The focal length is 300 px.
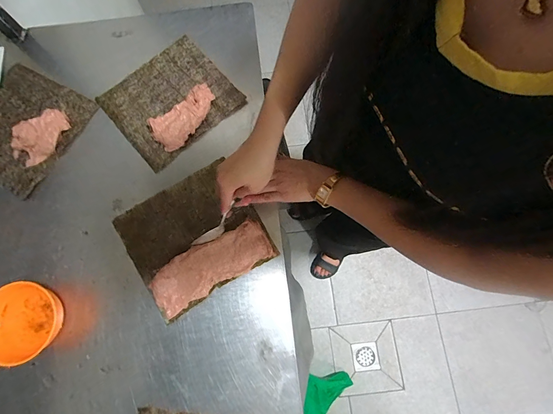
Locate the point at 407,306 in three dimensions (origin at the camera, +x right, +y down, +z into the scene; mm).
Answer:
(531, 402, 1219)

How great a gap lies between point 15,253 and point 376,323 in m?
1.167

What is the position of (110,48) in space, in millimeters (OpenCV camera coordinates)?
(-313, -299, 567)

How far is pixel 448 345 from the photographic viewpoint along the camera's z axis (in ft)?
3.877

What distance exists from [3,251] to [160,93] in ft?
1.183

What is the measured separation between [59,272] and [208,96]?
37.0 cm

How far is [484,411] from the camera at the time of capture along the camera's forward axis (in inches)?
44.36

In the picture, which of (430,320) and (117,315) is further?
(430,320)

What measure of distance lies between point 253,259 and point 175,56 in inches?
15.75

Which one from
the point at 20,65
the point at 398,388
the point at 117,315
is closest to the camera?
the point at 117,315

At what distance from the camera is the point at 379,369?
45.99 inches

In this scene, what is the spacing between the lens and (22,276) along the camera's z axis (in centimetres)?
46.5

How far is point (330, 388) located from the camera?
3.665 feet

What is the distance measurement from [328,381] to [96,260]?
3.254 ft

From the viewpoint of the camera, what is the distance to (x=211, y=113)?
526 mm

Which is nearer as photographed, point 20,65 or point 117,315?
point 117,315

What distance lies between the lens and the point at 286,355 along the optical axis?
0.429m

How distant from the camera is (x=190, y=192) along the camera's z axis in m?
0.488

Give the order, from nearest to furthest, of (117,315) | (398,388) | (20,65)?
1. (117,315)
2. (20,65)
3. (398,388)

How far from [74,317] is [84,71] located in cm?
43.4

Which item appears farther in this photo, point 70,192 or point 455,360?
point 455,360

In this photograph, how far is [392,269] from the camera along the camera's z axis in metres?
1.245

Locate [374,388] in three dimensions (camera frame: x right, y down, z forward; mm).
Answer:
(376, 697, 1151)
